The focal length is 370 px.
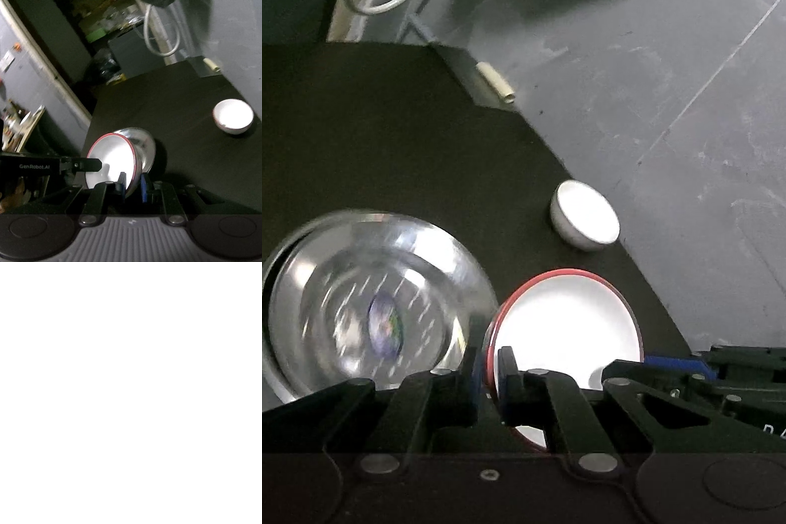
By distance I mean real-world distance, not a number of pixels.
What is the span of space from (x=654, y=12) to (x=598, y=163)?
0.692ft

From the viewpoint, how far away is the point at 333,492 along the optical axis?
4.4 cm

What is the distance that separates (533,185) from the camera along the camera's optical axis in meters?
0.437

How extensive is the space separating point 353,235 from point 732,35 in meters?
0.415

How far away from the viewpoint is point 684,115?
368 millimetres

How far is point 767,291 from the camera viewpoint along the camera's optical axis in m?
0.347

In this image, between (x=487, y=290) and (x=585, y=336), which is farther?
(x=487, y=290)

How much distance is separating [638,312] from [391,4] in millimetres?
677

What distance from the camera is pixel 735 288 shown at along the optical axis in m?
0.375

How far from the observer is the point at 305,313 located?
21.0 cm

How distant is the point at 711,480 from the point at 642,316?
0.374m

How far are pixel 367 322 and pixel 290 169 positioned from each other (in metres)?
0.162

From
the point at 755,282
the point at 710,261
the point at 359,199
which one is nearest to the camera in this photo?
the point at 359,199

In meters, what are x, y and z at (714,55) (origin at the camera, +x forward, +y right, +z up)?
(0.318, 0.211, 0.221)

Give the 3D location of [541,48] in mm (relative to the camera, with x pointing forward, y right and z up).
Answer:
(471, 31, 304)

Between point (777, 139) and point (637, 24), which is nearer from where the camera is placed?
point (777, 139)

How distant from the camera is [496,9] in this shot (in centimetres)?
50.1

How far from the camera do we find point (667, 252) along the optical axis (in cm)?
42.9

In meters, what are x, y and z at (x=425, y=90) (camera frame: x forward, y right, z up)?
(0.443, -0.126, 0.228)

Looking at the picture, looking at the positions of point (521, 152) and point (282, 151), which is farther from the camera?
point (521, 152)

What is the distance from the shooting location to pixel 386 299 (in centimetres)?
25.2

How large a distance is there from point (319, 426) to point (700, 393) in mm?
143

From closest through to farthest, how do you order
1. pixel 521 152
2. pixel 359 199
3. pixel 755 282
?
pixel 359 199, pixel 755 282, pixel 521 152
